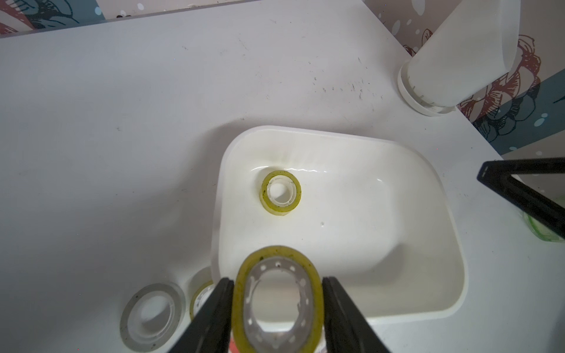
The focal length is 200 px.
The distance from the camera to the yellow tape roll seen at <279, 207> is 9 inches.
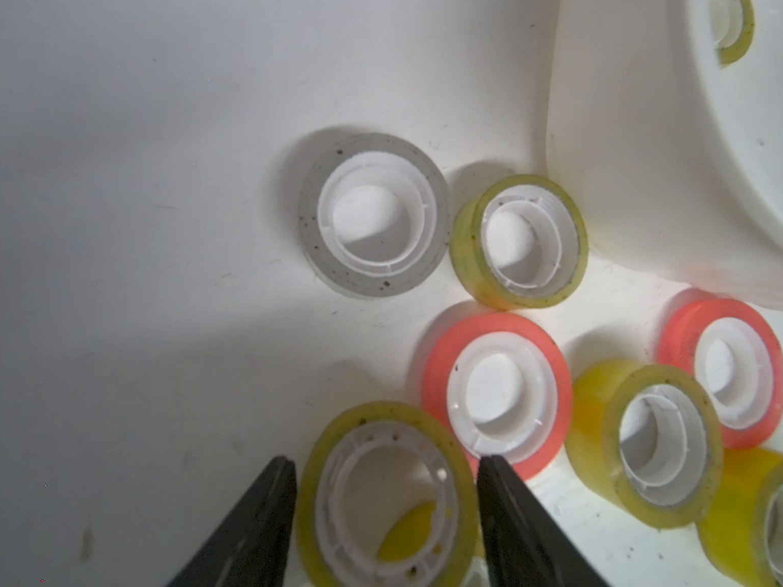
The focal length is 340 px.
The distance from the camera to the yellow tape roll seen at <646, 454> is 5 inches.
